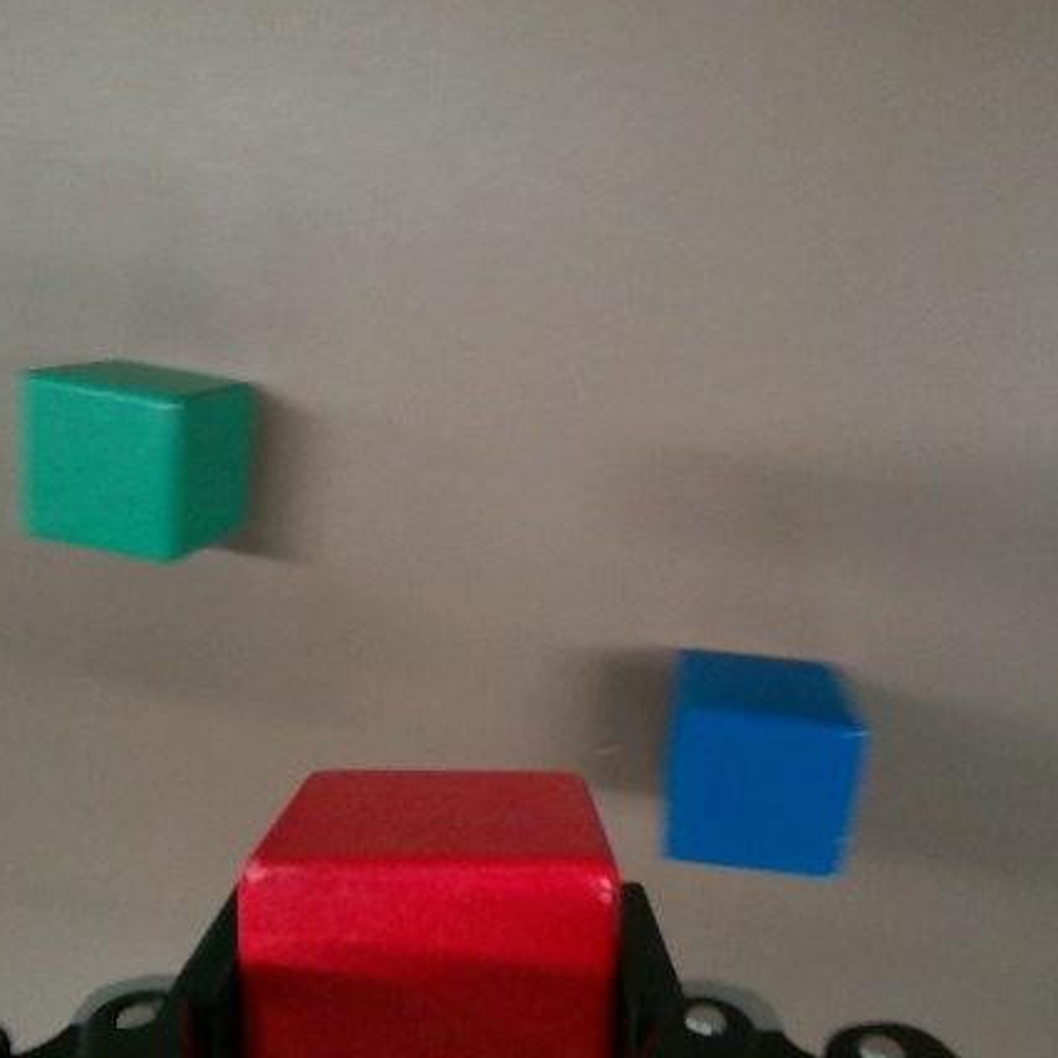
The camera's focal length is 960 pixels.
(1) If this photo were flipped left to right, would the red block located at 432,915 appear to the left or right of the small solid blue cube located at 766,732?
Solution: right
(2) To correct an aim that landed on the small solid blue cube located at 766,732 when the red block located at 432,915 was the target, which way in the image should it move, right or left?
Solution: left
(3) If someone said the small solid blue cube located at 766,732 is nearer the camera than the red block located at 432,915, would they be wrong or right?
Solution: wrong
